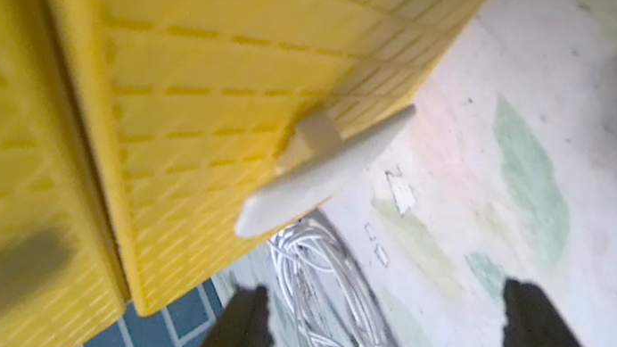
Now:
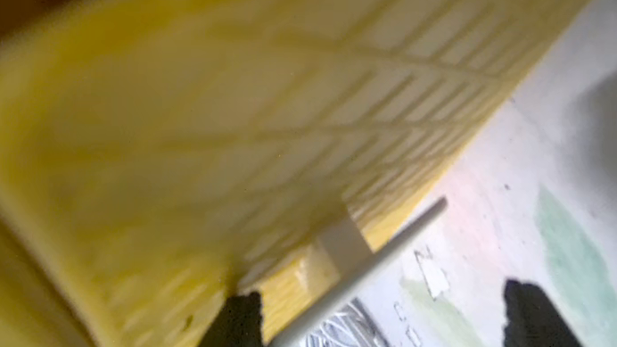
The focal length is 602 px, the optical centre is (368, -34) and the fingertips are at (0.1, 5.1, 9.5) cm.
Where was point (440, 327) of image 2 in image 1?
[406, 242]
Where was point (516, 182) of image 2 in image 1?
[478, 94]
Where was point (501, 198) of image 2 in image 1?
[465, 111]
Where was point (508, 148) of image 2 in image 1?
[473, 63]
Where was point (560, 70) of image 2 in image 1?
out of view
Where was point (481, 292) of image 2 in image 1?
[444, 204]
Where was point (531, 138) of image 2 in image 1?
[493, 52]
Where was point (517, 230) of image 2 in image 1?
[478, 140]
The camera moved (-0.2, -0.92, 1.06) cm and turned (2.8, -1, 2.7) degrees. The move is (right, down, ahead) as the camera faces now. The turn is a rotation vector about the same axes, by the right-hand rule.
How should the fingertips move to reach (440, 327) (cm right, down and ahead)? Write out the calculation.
Match in image 1: (406, 242)
Lens distortion: small, but non-square pixels can throw off triangulation
Estimated depth ≈ 18.6 cm
Right of the camera ≈ 2.2 cm
Down from the camera ≈ 10.4 cm
From the fingertips = (right, down, depth) − fingertips = (2.2, 10.4, 18.6) − (0.1, 5.1, 9.5) = (2.1, 5.3, 9.1) cm
Between the fingers? no
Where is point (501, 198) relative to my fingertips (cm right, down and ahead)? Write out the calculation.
Match in image 1: (465, 111)
Lens distortion: small, but non-square pixels can throw off triangulation
Estimated depth ≈ 13.4 cm
Right of the camera ≈ 2.9 cm
Down from the camera ≈ 4.8 cm
From the fingertips = (right, down, depth) − fingertips = (2.9, 4.8, 13.4) − (0.1, 5.1, 9.5) = (2.8, -0.3, 3.9) cm
Between the fingers? no
